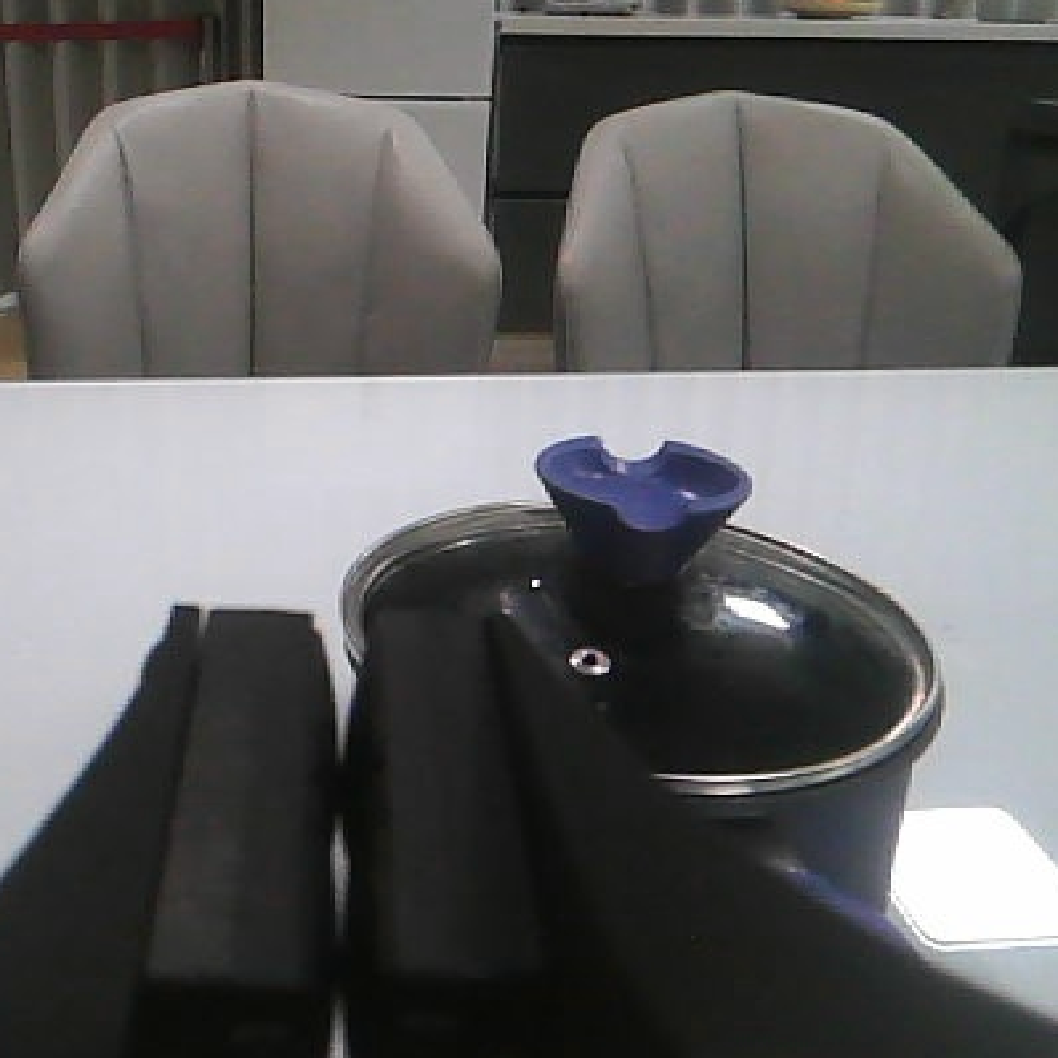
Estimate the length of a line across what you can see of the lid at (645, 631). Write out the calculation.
Real size ~ 17.2 cm
Edge pixels: (396, 532), (917, 740)
Size in the image = sqrt((917 - 396)**2 + (740 - 532)**2) = 561 px
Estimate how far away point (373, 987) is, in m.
0.080
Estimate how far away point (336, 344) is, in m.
1.344
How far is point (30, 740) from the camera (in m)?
0.480
